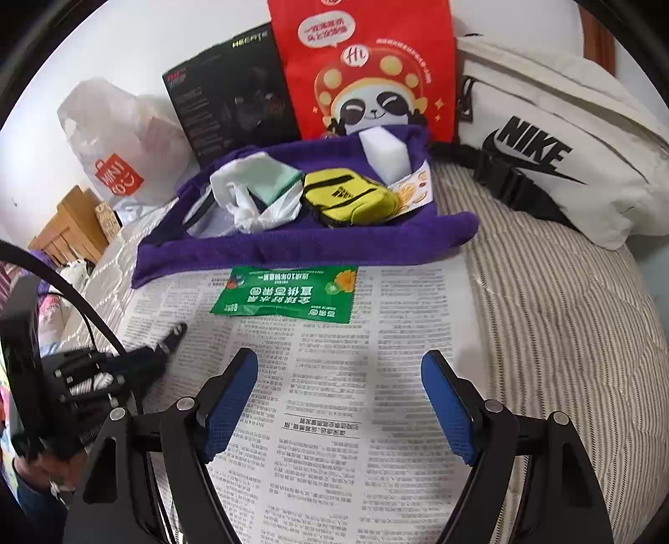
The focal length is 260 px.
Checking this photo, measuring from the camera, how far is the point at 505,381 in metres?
0.138

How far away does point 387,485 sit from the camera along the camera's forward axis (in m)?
0.114

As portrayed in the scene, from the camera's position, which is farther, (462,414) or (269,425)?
(269,425)

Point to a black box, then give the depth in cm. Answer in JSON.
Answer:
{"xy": [225, 92], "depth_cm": 28.2}

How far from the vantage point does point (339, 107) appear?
0.963ft

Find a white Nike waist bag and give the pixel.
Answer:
(555,155)

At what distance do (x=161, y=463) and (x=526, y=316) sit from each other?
0.314 m

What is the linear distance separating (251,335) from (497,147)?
0.340 m

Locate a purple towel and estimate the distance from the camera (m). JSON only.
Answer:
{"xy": [293, 247], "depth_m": 0.211}

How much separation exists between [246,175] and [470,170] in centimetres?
29.3

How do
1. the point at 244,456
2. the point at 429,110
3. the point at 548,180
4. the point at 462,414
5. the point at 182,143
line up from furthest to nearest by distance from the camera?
the point at 182,143, the point at 429,110, the point at 548,180, the point at 244,456, the point at 462,414

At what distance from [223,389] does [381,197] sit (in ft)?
0.611

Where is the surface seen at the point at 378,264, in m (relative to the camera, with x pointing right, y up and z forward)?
(0.032, 0.017, 0.214)

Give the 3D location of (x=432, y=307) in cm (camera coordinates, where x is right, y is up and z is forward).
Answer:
(6.9, -1.7, 18.3)

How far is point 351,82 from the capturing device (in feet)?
0.861

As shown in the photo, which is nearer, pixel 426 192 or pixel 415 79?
pixel 426 192

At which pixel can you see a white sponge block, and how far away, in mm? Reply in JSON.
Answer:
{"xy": [385, 148], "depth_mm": 240}

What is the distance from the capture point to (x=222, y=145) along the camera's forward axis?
36.3 centimetres

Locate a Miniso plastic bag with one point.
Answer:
[118, 146]

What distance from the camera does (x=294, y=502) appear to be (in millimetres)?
113

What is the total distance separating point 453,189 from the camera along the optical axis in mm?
272

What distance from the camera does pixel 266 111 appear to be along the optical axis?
313mm

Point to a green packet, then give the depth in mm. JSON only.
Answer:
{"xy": [288, 295], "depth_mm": 211}
